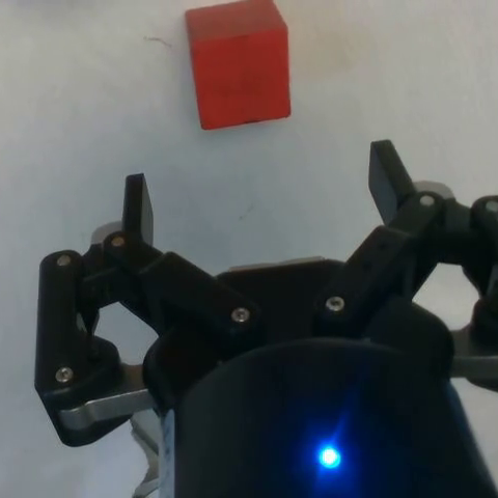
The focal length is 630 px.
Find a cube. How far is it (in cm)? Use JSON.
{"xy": [238, 61], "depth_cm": 31.9}
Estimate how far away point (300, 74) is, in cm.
37.9
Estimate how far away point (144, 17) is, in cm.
35.3
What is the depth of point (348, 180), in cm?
42.7
